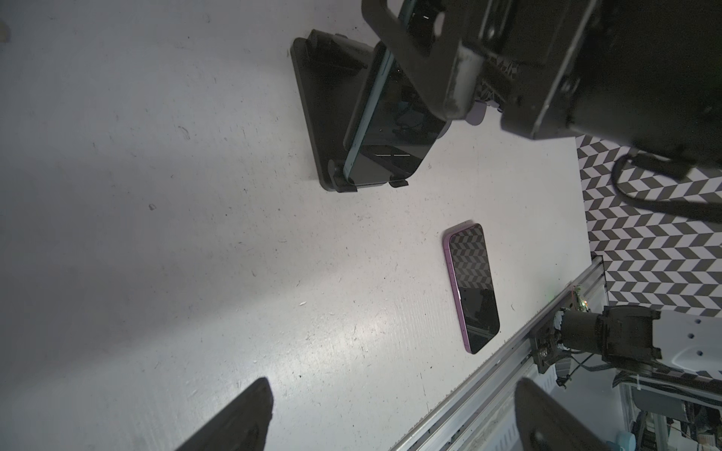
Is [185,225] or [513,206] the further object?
[513,206]

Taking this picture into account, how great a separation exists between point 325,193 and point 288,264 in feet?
0.212

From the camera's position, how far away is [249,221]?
0.181 m

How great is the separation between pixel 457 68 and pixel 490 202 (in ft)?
0.982

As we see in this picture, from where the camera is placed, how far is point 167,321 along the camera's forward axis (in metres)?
0.152

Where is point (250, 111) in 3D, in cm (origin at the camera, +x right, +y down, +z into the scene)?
(-10.2, -9.3, 18.6)

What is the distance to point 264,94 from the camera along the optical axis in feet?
0.631

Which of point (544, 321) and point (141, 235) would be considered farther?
point (544, 321)

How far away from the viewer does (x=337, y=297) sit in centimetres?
21.9

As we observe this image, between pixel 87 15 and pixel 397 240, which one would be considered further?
pixel 397 240

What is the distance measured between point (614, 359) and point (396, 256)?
379 millimetres

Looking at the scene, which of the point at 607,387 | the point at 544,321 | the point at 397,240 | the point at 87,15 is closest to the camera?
the point at 87,15

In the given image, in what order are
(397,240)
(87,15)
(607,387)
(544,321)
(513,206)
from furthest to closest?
(607,387)
(544,321)
(513,206)
(397,240)
(87,15)

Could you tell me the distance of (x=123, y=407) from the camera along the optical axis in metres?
0.140

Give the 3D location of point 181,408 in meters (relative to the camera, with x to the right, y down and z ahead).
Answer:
(-0.127, 0.092, 0.154)

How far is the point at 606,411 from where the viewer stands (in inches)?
23.58

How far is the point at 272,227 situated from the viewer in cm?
19.1

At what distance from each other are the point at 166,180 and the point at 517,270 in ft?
1.386

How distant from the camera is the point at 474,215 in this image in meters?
0.342

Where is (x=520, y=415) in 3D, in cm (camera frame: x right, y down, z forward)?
(4.5, 5.5, 8.8)

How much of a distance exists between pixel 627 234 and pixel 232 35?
80.3 cm

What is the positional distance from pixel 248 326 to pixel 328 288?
6.4 cm

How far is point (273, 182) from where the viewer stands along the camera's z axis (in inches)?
7.59
